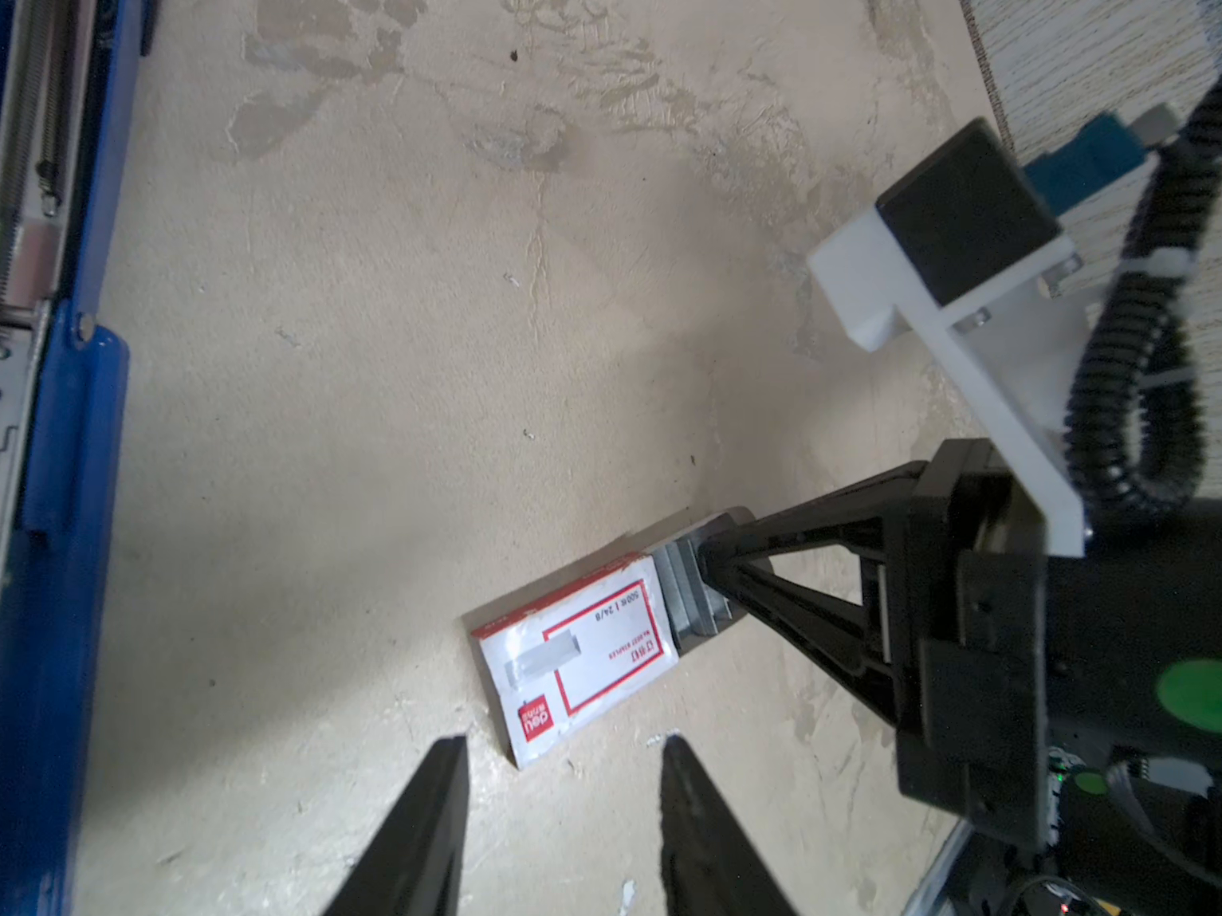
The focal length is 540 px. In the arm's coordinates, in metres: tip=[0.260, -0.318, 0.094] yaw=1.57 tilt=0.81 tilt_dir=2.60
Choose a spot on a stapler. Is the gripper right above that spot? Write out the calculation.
Stapler: at (15, 332)
Where the gripper would land: (430, 692)
Offset right in the picture ≈ -0.095 m
Offset up in the picture ≈ 0.077 m
Picture right, in the arm's axes = (cos(yaw), sin(yaw)) = (cos(1.57), sin(1.57)) = (0.001, 1.000)
Picture up, in the arm's axes = (-sin(yaw), cos(yaw)) = (-1.000, 0.001)
Move = offset right * picture right + offset up * picture up = -0.095 * (0.001, 1.000) + 0.077 * (-1.000, 0.001) = (-0.077, -0.095) m
Target = tip + move = (0.260, -0.318) + (-0.077, -0.095) = (0.183, -0.413) m
Length of the move = sqrt((-0.077)^2 + (-0.095)^2) = 0.122 m
Lined up (within 0.02 m)? 0.122 >= 0.02, so no
